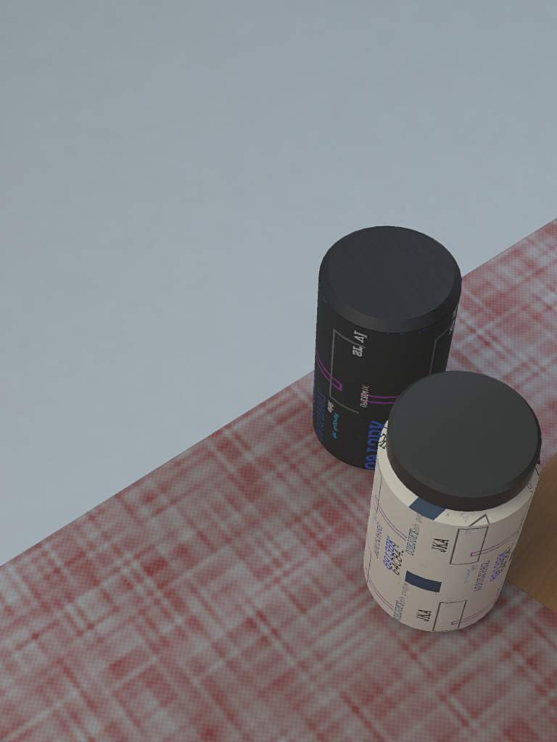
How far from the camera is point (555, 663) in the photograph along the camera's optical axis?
55.1cm

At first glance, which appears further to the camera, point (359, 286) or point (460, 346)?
point (460, 346)

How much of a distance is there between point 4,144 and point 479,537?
72.35 inches

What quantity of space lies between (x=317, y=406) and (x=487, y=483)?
0.514 ft

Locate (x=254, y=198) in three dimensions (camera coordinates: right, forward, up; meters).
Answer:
(-0.042, 2.070, 0.305)

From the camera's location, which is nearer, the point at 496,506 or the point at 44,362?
the point at 496,506

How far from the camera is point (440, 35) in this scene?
2.35m

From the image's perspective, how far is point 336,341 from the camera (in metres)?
0.54

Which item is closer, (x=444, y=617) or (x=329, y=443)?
(x=444, y=617)

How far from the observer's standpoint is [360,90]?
2248 millimetres

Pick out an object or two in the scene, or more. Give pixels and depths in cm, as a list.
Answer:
- jar (450, 498): 46.3 cm

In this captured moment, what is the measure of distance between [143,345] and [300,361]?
252 millimetres

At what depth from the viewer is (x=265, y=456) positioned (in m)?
0.62

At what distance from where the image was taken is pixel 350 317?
523mm

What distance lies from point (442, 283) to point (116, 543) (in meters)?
0.21

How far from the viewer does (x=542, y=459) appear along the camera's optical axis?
620mm

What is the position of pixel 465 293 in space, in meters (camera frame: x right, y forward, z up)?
(0.110, 0.689, 0.046)

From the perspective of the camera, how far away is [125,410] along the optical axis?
1792 mm
